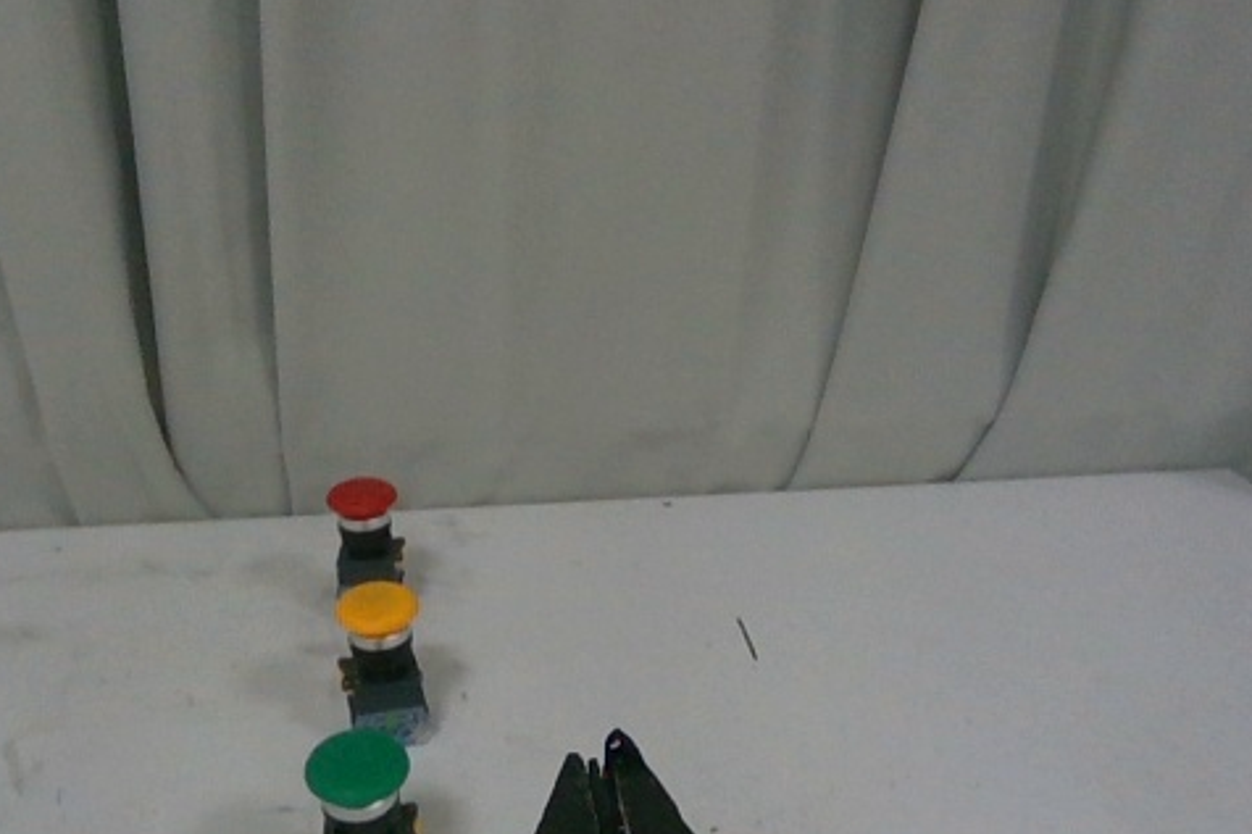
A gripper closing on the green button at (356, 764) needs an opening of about 3.6 cm.
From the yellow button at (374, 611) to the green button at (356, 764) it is 10.0 cm.
